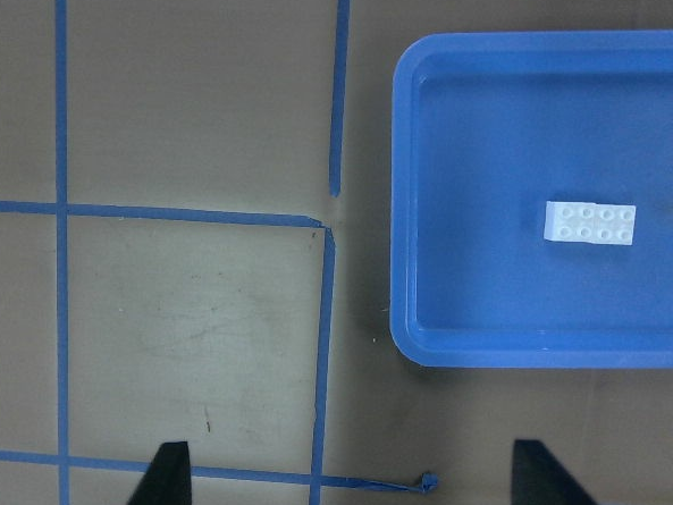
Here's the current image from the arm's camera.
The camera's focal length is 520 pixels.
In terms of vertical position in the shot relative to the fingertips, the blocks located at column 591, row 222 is further up.
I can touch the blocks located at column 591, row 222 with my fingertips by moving 21.4 cm to the right, 5.7 cm up and 27.3 cm forward.
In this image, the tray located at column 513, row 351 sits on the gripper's right.
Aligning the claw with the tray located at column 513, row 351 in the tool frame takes 15.5 cm to the right and 5.0 cm down.
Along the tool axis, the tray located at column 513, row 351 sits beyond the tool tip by 27.3 cm.
